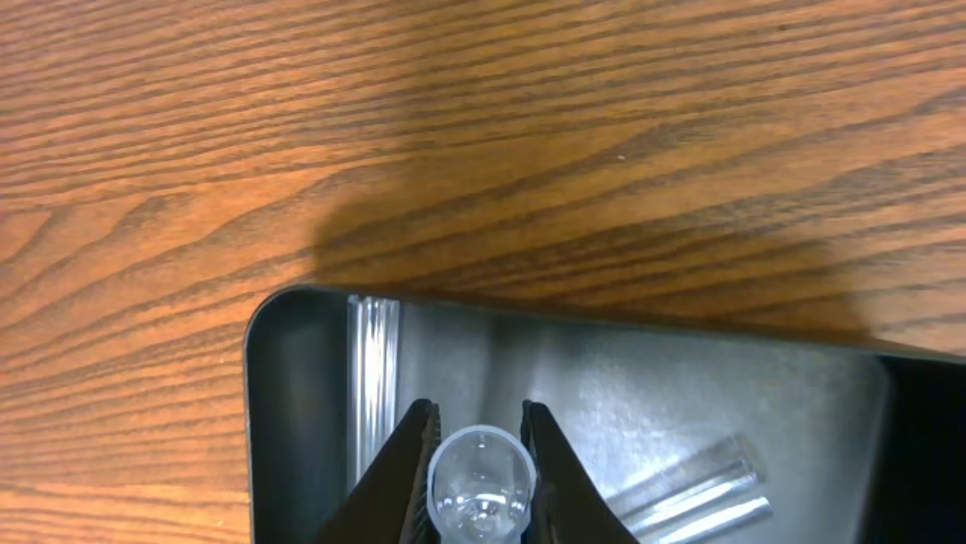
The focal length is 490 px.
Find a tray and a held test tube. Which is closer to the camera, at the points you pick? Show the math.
Tray: at (295, 423), depth ≈ 15.8 cm
Held test tube: at (482, 484), depth ≈ 7.4 cm
Comparison: 7.4 < 15.8
Closer: held test tube
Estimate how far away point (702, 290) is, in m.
0.148
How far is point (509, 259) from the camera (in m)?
0.161
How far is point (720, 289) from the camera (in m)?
0.147
